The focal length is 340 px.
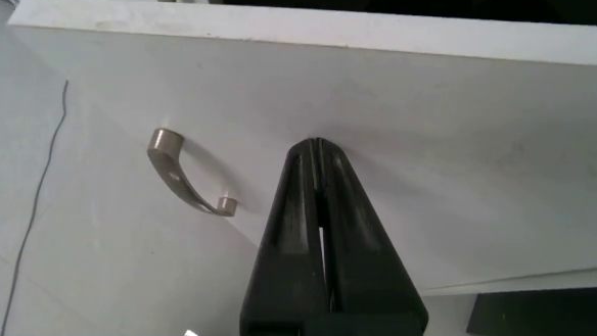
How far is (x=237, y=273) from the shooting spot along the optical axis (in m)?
0.969

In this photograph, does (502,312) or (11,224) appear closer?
(502,312)

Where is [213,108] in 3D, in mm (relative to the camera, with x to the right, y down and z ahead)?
(-48, -33, 183)

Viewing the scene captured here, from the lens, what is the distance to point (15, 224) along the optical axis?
3.475ft

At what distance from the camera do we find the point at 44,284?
0.977 m

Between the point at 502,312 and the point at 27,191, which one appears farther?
the point at 27,191

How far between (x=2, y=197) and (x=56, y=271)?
0.368 meters

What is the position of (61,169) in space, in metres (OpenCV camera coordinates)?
(-0.860, 0.004, 1.168)

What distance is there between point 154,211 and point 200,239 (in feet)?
0.627

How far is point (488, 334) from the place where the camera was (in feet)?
2.298

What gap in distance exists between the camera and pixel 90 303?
0.943 meters

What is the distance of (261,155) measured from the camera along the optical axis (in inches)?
8.80

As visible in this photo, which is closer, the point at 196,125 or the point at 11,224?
the point at 196,125

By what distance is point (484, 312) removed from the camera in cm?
76.5

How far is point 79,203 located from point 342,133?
1215 mm

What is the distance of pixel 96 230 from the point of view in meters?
1.046

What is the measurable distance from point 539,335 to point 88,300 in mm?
1091
